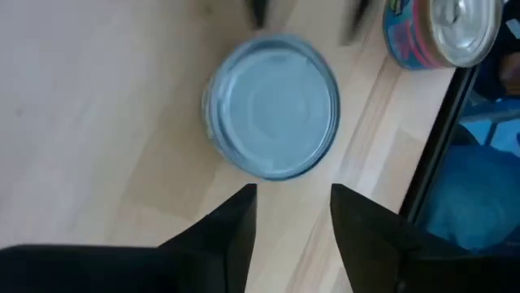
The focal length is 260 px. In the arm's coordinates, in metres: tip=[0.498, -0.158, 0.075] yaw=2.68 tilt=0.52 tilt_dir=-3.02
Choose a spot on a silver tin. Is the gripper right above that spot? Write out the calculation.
Silver tin: at (272, 106)
Where the gripper would land: (233, 172)
Gap right in the picture ≈ 0.010 m
Gap up in the picture ≈ 0.040 m
Picture right, in the arm's axes = (cos(yaw), sin(yaw)) = (cos(2.68), sin(2.68)) = (-0.895, 0.445)
Picture up, in the arm's axes = (-sin(yaw), cos(yaw)) = (-0.445, -0.895)
Move = gap right · picture right + gap up · picture up = 0.010 · (-0.895, 0.445) + 0.040 · (-0.445, -0.895) = (-0.027, -0.031) m
Target = tip + move = (0.498, -0.158) + (-0.027, -0.031) = (0.471, -0.189) m
Length of the move = √((-0.027)² + (-0.031)²) = 0.041 m
Lined up (within 0.02 m)? 0.041 ≥ 0.02, so no
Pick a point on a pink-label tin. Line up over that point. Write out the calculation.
Pink-label tin: at (439, 32)
Where the gripper would land: (233, 172)
Gap right in the picture ≈ 0.143 m
Gap up in the picture ≈ 0.097 m
Picture right, in the arm's axes = (cos(yaw), sin(yaw)) = (cos(2.68), sin(2.68)) = (-0.895, 0.445)
Picture up, in the arm's axes = (-sin(yaw), cos(yaw)) = (-0.445, -0.895)
Move = gap right · picture right + gap up · picture up = 0.143 · (-0.895, 0.445) + 0.097 · (-0.445, -0.895) = (-0.171, -0.023) m
Target = tip + move = (0.498, -0.158) + (-0.171, -0.023) = (0.327, -0.181) m
Length of the move = √((-0.171)² + (-0.023)²) = 0.173 m
Lined up already (within 0.02 m)? 0.173 ≥ 0.02, so no
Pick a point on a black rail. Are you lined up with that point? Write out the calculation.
Black rail: at (435, 139)
Where the gripper would land: (233, 172)
Gap right in the picture ≈ 0.207 m
Gap up in the picture ≈ 0.018 m
Picture right, in the arm's axes = (cos(yaw), sin(yaw)) = (cos(2.68), sin(2.68)) = (-0.895, 0.445)
Picture up, in the arm's axes = (-sin(yaw), cos(yaw)) = (-0.445, -0.895)
Move = gap right · picture right + gap up · picture up = 0.207 · (-0.895, 0.445) + 0.018 · (-0.445, -0.895) = (-0.193, 0.076) m
Target = tip + move = (0.498, -0.158) + (-0.193, 0.076) = (0.305, -0.082) m
Length of the move = √((-0.193)² + 0.076²) = 0.207 m
Lined up (within 0.02 m)? 0.207 ≥ 0.02, so no
